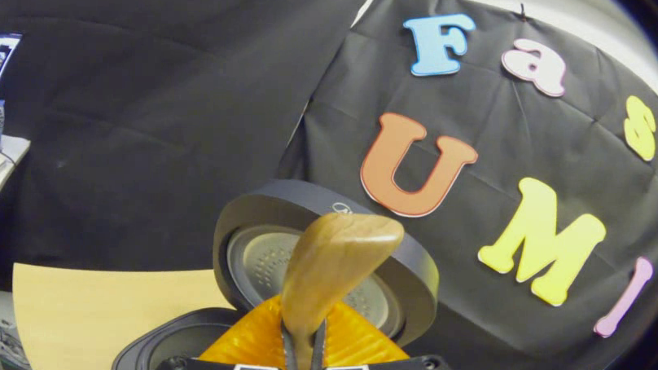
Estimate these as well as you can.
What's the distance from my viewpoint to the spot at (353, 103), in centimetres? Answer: 89.4cm
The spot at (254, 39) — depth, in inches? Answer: 29.5in
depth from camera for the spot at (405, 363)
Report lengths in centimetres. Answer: 6.4cm
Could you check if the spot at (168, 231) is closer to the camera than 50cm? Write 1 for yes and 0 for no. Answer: 0
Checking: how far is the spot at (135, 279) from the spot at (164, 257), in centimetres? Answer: 54.8cm
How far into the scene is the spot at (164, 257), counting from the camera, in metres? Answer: 0.874m
